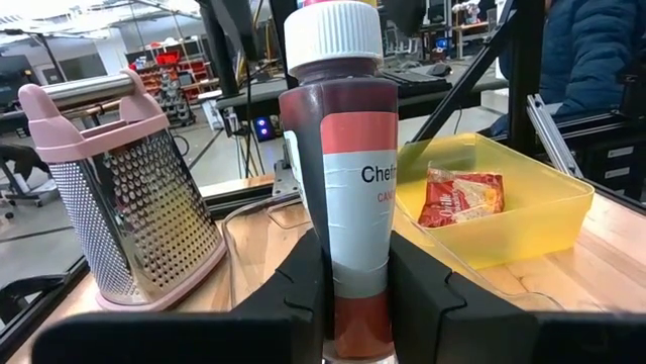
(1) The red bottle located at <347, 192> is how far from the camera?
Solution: Around 3.2 inches.
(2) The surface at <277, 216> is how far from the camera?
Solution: Around 20.8 inches.
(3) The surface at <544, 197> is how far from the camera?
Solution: Around 15.0 inches.
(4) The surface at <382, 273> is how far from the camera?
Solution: Around 3.4 inches.
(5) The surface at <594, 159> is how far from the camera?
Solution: Around 22.2 inches.
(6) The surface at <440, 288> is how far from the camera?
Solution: Around 2.6 inches.
